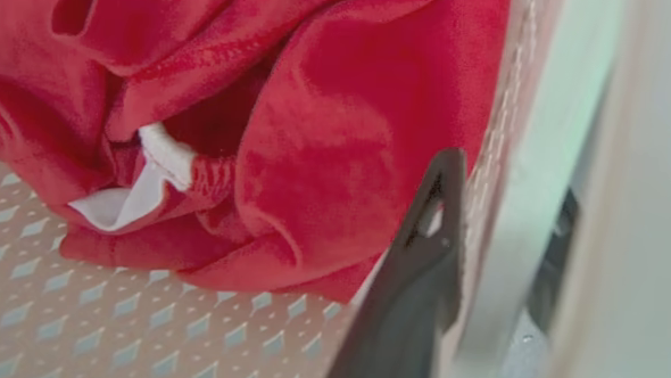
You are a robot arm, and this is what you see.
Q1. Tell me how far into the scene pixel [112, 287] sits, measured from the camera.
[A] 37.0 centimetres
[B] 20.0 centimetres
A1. [B] 20.0 centimetres

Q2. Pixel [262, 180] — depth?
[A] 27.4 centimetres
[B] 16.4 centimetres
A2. [B] 16.4 centimetres

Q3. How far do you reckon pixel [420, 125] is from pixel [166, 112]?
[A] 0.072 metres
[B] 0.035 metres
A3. [A] 0.072 metres

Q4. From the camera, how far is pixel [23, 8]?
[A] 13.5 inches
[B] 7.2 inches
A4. [B] 7.2 inches

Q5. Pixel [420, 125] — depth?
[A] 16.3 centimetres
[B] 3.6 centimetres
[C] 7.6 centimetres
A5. [A] 16.3 centimetres

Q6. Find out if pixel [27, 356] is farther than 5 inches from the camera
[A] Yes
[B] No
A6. [A] Yes

